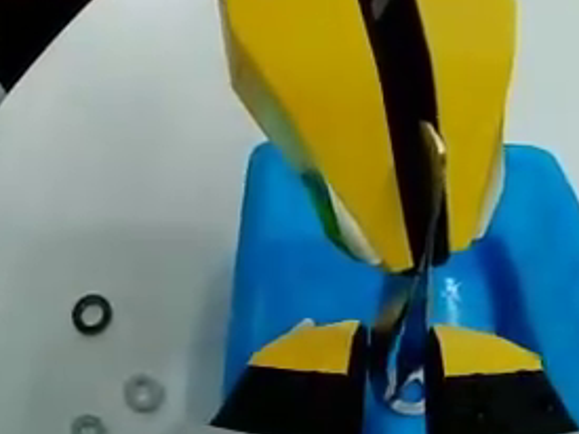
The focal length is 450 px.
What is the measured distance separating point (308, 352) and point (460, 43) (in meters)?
0.07

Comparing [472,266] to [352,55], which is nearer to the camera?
[352,55]

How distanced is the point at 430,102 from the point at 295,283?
0.421 feet

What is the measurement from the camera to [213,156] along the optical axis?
0.24 m

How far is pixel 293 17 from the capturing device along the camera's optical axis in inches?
2.47

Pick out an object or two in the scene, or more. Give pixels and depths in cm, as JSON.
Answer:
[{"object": "washers", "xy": [93, 312], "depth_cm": 18.1}, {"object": "container", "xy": [544, 241], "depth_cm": 15.8}]

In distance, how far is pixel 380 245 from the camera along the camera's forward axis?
6.9cm

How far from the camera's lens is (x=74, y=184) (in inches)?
8.99

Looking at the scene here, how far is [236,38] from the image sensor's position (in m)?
0.06

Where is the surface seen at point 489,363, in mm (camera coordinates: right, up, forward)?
(41, -33, 86)

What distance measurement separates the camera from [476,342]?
9.4 cm

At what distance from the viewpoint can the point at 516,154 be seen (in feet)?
0.54

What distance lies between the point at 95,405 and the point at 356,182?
0.15m

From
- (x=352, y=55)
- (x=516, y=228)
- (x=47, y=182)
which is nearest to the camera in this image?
(x=352, y=55)

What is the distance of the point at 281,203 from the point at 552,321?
116 millimetres

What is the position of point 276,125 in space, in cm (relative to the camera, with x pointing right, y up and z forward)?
(-0.2, 1.5, 7.2)

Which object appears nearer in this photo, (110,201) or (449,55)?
(449,55)

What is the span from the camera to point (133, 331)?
17.6cm
